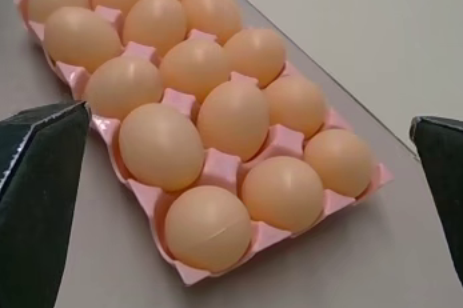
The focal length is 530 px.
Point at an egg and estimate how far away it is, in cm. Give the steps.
Location: (207, 223)
Endpoints: (164, 229), (251, 229)
Size in pixels = 251 - 164 = 87 px
Actual size ~ 3.9 cm
Distance = focal length * actual size / size in pixels = 530 * 3.9 / 87 = 23.8 cm
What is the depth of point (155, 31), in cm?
33.3
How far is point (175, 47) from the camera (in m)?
0.320
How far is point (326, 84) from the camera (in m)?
0.393
